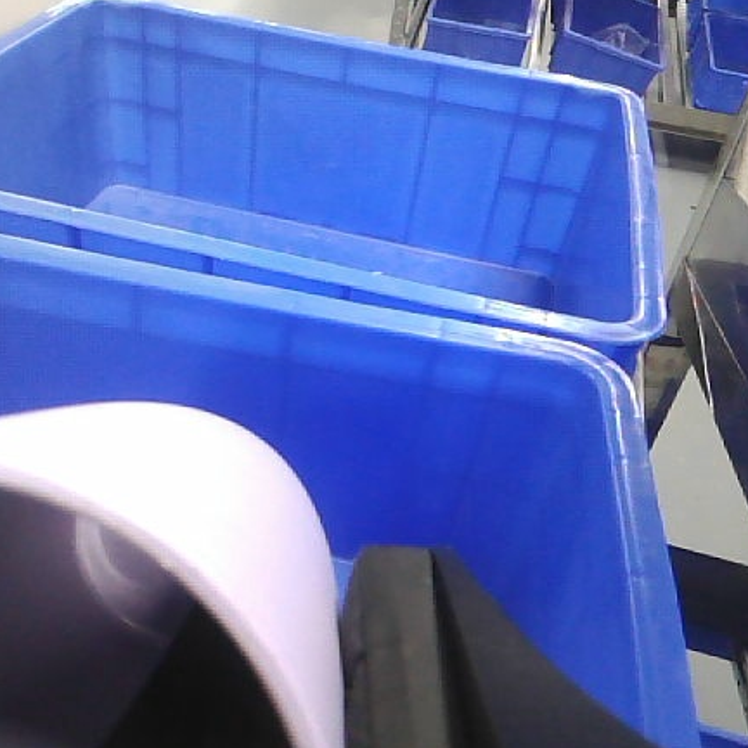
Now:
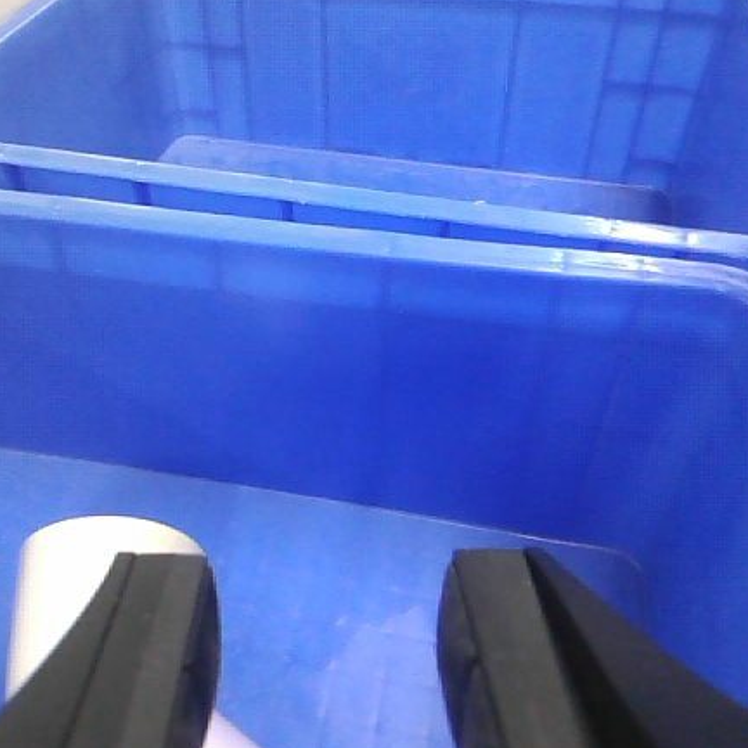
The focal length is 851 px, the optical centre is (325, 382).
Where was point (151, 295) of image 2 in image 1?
[74, 329]
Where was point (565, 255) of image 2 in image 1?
[443, 324]
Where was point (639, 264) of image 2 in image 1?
[504, 336]
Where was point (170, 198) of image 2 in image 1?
[100, 244]
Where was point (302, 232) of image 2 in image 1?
[216, 285]
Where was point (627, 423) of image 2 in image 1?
[491, 474]
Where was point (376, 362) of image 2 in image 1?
[276, 406]
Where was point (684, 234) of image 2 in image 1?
[545, 315]
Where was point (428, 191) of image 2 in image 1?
[341, 258]
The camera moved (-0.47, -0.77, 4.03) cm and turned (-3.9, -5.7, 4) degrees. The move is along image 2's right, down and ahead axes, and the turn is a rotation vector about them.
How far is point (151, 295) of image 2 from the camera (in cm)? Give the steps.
Same point in image 1: (74, 329)
Lens distortion: small
With the camera's turn undone = (74, 329) rotated by (3.9, 5.7, -4) degrees = (157, 287)
Shift in y = 287 - 295 = -8 px, too small to triangulate
Estimated depth ~ 36.4 cm
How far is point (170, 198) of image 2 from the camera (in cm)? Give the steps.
Same point in image 1: (100, 244)
Lens distortion: small
With the camera's turn undone = (100, 244) rotated by (3.9, 5.7, -4) degrees = (175, 201)
Shift in x = 175 - 170 = 5 px, too small to triangulate
Estimated depth ~ 37.7 cm
